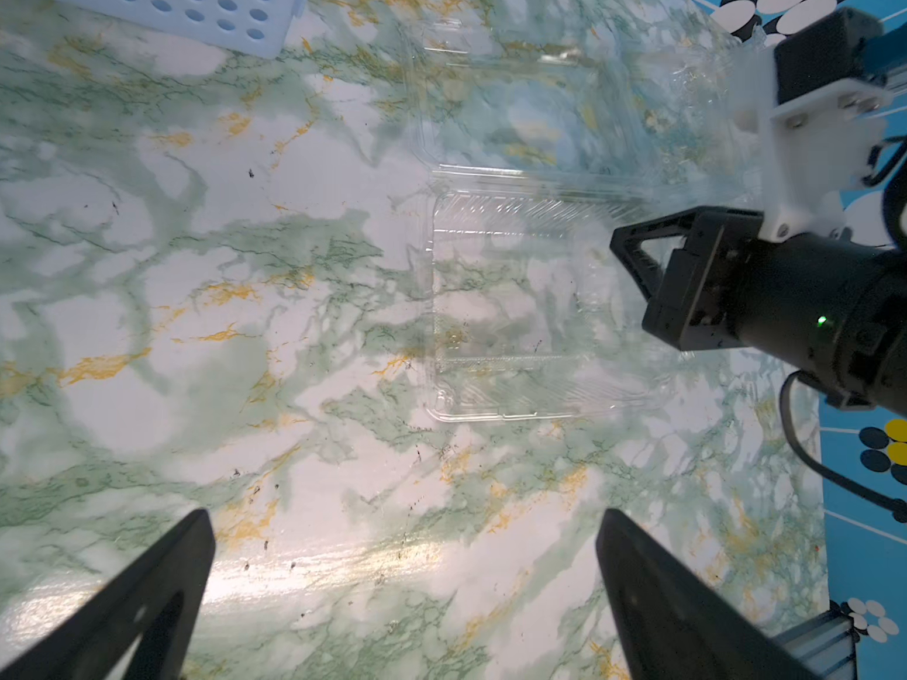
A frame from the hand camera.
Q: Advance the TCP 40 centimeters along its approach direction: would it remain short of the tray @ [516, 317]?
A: No.
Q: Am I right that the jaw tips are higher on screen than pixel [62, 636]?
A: Yes.
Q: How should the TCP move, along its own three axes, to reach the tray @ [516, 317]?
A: Right 10 centimeters, then down 6 centimeters, then forward 22 centimeters.
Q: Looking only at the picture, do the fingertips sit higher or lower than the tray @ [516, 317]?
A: Lower.
